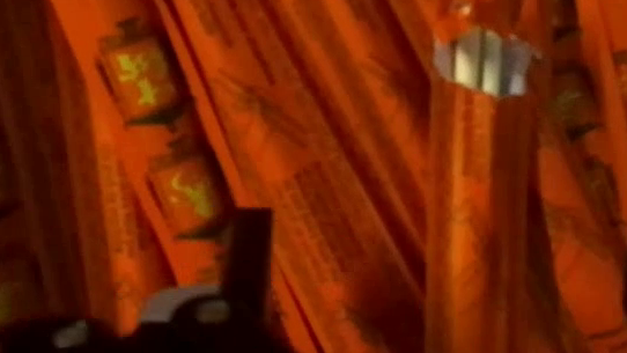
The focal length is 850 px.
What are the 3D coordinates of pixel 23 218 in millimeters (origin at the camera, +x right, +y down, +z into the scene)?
(-65, 9, 190)

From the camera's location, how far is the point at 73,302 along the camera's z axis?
195 mm

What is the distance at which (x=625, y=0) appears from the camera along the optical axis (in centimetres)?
20.6

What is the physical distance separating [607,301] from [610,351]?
0.039 feet

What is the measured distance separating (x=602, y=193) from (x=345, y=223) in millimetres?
67

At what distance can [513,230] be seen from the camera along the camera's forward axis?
0.19 metres

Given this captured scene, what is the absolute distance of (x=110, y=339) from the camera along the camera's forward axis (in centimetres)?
11.5

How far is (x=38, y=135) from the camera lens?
18.7 centimetres

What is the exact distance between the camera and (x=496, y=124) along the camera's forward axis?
7.12 inches

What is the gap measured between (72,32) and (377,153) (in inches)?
2.73

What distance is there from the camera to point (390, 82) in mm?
182

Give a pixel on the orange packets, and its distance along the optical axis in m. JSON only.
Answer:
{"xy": [290, 34], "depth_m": 0.182}

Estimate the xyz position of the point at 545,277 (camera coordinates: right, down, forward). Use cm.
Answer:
(5.4, 2.3, 19.9)

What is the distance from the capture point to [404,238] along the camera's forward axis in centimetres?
18.8

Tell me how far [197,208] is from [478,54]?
2.71 inches
